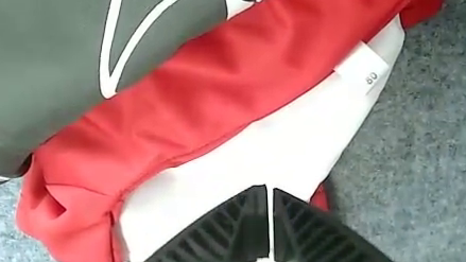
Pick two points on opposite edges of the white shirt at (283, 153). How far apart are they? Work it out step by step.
Actual size ≈ 12.7 cm
Endpoints: (126, 256), (382, 89)
Size in the image = sqrt((382 - 126)^2 + (256 - 89)^2) = 306 px
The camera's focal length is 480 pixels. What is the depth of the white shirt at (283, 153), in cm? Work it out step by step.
Distance from the camera = focal length * actual size / size in the image = 480 * 12.7 / 306 = 19.9 cm
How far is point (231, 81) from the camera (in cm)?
18.0
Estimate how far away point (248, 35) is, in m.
0.175
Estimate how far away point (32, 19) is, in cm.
16.9
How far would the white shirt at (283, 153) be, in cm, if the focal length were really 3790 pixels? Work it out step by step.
Distance from the camera = focal length * actual size / size in the image = 3790 * 12.7 / 306 = 157.3 cm
